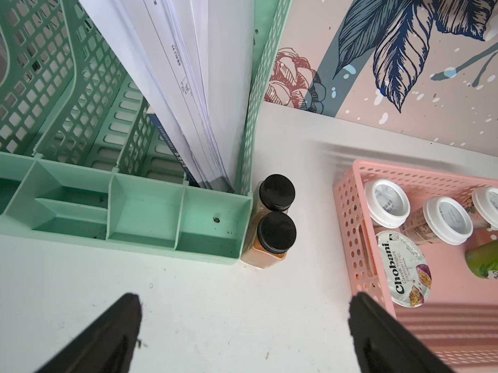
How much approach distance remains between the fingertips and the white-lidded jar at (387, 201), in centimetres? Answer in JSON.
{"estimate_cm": 22.9}
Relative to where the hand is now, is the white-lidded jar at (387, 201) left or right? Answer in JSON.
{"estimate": "right"}
